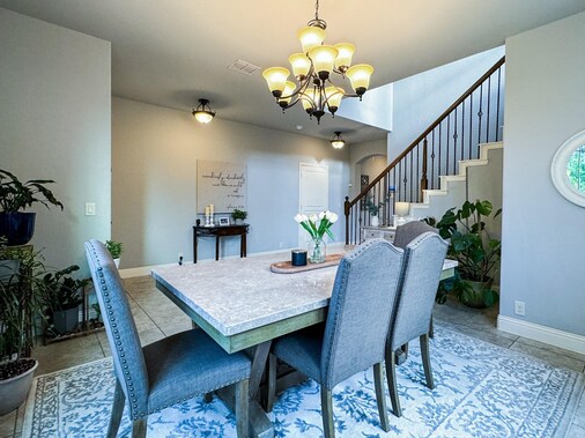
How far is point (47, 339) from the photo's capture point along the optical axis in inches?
103

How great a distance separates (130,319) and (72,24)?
8.99ft

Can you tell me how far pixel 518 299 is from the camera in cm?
260

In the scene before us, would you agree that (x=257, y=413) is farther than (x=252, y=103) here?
No

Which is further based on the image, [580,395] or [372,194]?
[372,194]

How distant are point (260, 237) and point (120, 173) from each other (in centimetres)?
266

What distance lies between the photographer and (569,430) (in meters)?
1.56

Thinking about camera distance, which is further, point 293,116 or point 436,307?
point 293,116

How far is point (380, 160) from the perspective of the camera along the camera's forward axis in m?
7.51

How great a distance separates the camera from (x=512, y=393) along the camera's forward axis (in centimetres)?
186

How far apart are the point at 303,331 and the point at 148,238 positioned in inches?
153

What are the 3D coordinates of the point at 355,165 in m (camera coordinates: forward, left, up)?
(7.56, -1.66, 1.40)

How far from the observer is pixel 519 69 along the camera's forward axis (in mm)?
2475

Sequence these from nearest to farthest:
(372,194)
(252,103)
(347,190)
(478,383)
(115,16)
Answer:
(478,383) → (115,16) → (252,103) → (372,194) → (347,190)

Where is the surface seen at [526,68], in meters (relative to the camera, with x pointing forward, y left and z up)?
(2.43, -2.06, 1.32)

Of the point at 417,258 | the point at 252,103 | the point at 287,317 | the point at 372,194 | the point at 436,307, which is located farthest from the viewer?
the point at 372,194

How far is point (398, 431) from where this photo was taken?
159 centimetres

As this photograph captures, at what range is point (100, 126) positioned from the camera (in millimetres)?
2809

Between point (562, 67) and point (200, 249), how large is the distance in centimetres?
520

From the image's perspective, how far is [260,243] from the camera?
6.06 meters

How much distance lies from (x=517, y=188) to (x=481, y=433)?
1.99m

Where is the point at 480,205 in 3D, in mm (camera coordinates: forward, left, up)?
(3130, -2054, 158)

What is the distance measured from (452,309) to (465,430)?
1919 millimetres
